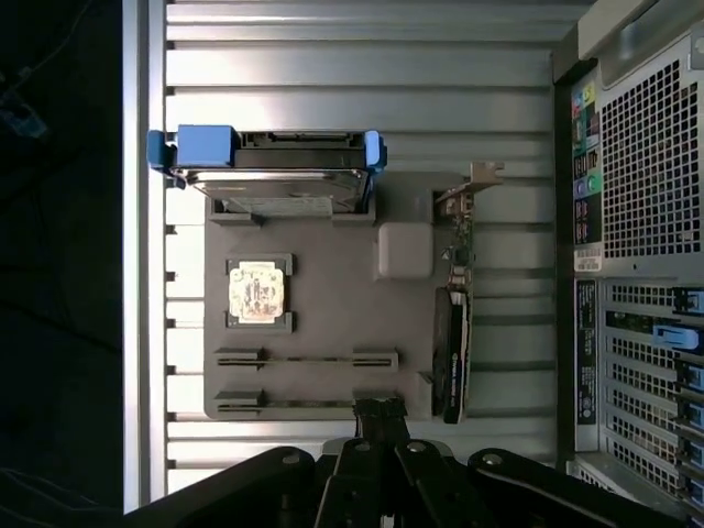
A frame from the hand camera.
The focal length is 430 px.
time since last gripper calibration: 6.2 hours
the depth at the ribbed metal table at 331,65, in centimetres? Answer: Roughly 37.2 cm.
How far is point 498,224 from where the picture was taken, in centimetres? Answer: I'd say 37.3 cm.
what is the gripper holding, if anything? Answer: nothing that i can see
Pick the nearer of the grey moulded parts tray at 331,297 and the blue caddy at 276,175. Answer: The blue caddy.
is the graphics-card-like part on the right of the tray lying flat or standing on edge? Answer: standing on edge
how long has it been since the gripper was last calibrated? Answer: 6.2 hours
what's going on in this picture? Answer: a black gripper is over a grey tray of computer parts on a ribbed metal surface, with a computer case off to the right.
